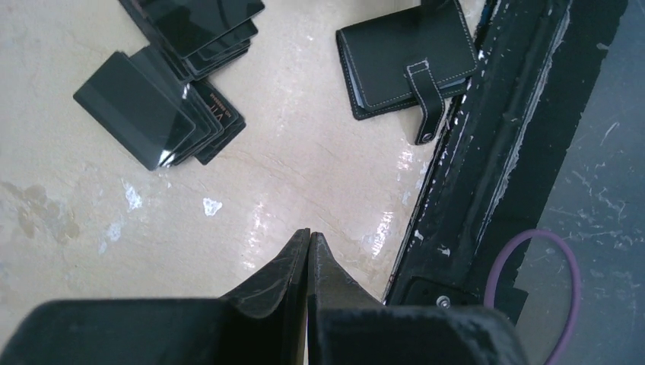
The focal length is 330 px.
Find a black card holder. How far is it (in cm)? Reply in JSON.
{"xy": [408, 58], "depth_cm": 27.5}
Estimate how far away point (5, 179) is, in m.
0.284
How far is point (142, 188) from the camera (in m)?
0.291
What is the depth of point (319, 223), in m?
0.304
